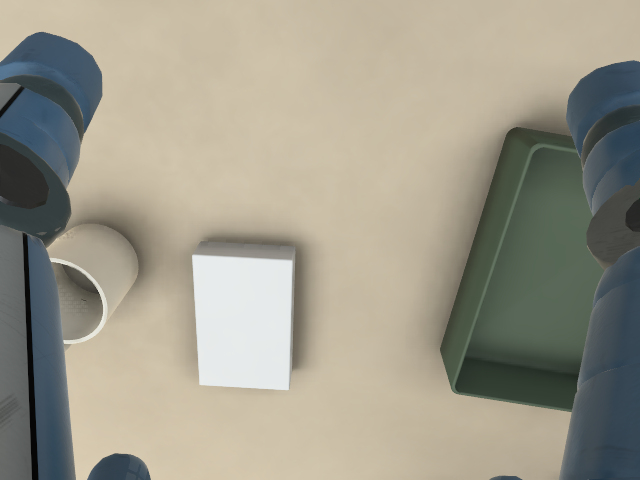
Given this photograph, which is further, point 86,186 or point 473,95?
point 86,186

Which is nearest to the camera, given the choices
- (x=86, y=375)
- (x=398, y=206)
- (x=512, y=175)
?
(x=512, y=175)

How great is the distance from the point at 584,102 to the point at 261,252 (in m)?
0.430

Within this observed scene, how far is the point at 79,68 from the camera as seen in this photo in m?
0.115

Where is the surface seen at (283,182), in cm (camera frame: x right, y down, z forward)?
(-3.6, -5.7, 51.8)

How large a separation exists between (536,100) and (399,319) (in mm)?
261

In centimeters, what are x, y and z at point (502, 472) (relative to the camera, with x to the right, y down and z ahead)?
(23.0, 29.3, 66.0)

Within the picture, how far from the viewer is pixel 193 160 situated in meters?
0.513

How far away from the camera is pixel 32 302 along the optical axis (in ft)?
0.209

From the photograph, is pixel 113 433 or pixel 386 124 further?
pixel 113 433

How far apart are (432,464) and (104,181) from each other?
511 millimetres

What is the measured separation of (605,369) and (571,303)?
550 millimetres

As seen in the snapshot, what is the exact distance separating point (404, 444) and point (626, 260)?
632mm

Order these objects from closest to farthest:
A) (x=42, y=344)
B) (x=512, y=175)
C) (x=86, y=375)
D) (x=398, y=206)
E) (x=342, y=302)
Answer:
(x=42, y=344) → (x=512, y=175) → (x=398, y=206) → (x=342, y=302) → (x=86, y=375)

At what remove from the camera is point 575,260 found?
0.537 m

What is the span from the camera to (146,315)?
0.586m

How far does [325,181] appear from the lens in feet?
1.695

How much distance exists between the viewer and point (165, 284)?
0.569 m

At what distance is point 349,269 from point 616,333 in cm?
49.2

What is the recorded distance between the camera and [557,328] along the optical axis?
569 millimetres

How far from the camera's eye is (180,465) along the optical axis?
0.674 m

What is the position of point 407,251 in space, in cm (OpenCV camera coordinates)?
(9.1, 1.2, 54.4)

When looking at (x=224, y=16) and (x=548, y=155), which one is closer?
(x=224, y=16)
